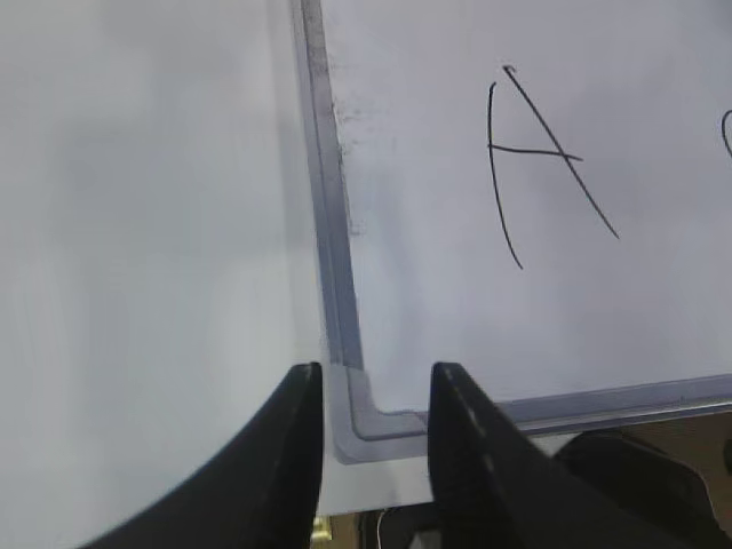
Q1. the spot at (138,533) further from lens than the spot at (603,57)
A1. No.

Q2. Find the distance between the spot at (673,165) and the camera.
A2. 32.6 centimeters.

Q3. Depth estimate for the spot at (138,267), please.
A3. 30.0 centimeters.

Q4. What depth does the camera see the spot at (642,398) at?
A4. 28.9 centimeters.

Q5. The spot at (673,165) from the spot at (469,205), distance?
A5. 12.1 centimeters.

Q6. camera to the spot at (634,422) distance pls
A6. 28.3 centimeters.

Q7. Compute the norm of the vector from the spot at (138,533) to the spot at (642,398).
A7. 28.3 centimeters.

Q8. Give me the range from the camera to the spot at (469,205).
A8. 31.4 centimeters.

